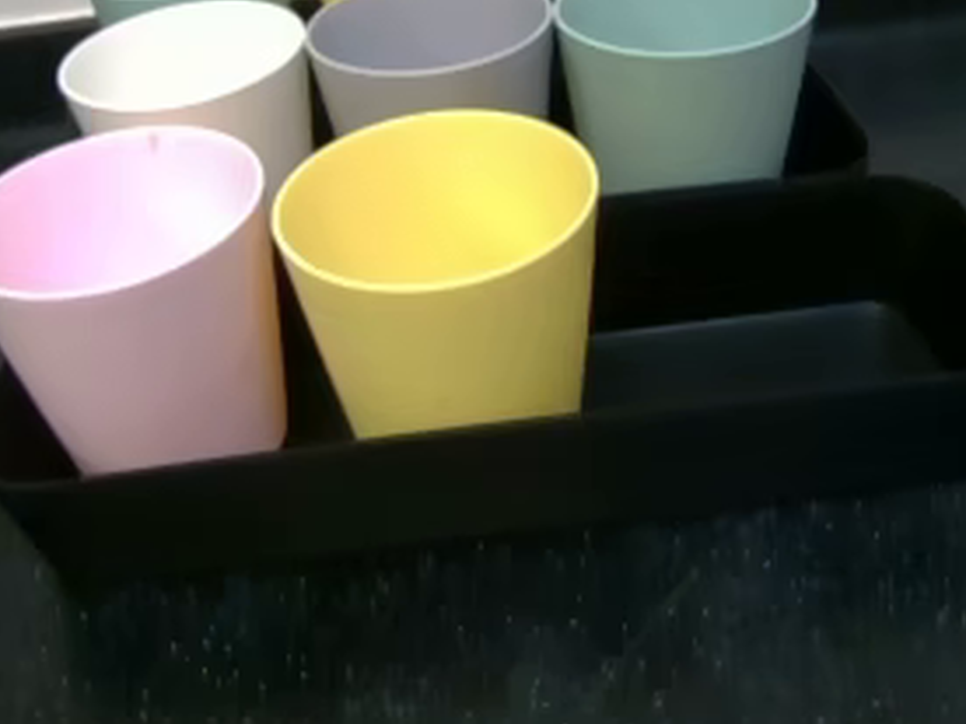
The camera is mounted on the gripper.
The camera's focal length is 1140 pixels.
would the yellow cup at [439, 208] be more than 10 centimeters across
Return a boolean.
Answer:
False
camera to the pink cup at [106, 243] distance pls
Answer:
Looks like 30.2 centimeters.
